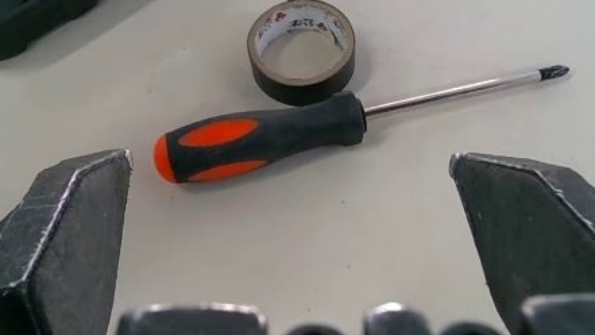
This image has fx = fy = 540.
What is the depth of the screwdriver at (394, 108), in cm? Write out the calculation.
Actual span ≈ 18.7 cm
Endpoints: (156, 162), (568, 70)
Span in pixels = √((568 − 156)² + (162 − 70)²) = 422 px
Depth = focal length × actual span ÷ span in pixels = 540 × 18.7 ÷ 422 = 23.9 cm
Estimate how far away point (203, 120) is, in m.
0.23
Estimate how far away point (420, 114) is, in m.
0.24
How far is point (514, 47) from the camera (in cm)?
25.3
